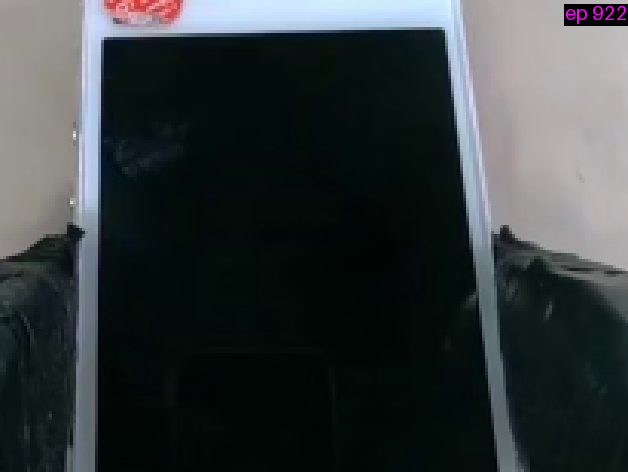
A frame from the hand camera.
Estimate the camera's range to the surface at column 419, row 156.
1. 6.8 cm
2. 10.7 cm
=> 2
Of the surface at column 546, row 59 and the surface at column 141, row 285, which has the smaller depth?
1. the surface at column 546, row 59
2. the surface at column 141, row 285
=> 2
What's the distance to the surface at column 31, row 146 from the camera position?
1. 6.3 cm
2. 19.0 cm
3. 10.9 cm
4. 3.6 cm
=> 3
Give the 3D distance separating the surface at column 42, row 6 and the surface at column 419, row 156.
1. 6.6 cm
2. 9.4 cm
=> 1
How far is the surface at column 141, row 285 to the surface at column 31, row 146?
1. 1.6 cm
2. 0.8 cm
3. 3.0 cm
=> 3
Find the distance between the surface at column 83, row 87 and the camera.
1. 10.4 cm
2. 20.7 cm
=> 1
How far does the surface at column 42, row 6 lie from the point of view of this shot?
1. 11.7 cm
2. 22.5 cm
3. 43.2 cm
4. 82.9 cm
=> 1
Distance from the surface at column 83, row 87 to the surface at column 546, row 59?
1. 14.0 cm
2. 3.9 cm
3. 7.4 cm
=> 3
